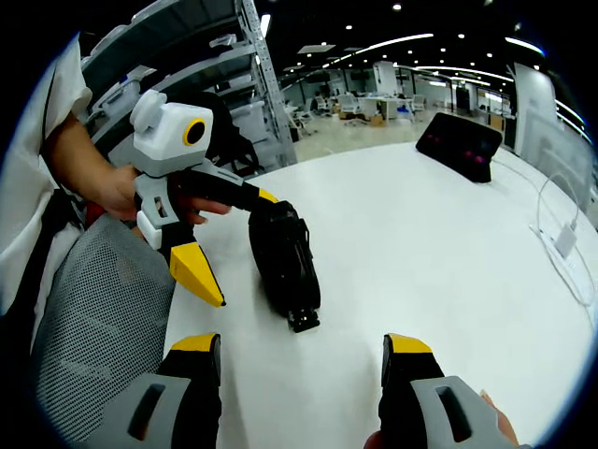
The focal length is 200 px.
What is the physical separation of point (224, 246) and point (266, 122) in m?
1.08

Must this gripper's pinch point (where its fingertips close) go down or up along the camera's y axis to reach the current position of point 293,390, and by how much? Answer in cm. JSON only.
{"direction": "down", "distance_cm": 5.7}

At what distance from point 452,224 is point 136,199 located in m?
0.35

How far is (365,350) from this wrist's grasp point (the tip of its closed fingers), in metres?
0.06

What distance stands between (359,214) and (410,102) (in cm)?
445.9

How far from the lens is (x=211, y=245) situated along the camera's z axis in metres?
0.30

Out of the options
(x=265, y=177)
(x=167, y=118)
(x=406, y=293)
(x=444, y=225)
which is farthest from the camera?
(x=265, y=177)

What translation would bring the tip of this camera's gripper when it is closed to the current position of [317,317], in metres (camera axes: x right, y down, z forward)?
(0.009, 0.009, 0.043)

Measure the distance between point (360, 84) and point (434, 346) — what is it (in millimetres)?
6495

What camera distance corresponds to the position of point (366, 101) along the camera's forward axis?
3.04 meters

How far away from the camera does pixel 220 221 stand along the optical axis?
1.169 feet

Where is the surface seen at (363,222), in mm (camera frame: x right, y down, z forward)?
(83, -22, 258)

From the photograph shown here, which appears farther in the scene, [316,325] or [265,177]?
[265,177]

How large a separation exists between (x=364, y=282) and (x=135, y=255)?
31.3 cm

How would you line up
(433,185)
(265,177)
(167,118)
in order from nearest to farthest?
(167,118) < (433,185) < (265,177)

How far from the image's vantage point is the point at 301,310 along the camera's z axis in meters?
0.17

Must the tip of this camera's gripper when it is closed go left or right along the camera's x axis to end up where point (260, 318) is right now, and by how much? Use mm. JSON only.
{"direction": "left", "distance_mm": 45}

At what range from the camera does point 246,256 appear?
0.859 feet

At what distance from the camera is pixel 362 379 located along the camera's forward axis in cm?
11.7

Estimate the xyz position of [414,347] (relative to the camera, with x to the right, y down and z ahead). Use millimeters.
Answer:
(56, 55, 77)

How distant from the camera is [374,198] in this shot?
0.975 ft

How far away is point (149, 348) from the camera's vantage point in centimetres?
16.8

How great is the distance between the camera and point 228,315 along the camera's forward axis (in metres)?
0.19

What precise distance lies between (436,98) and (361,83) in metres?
2.27

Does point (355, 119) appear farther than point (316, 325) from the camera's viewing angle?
Yes

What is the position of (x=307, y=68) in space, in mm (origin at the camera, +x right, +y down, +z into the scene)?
(147, -4776, 4041)

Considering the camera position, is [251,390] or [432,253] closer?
[251,390]
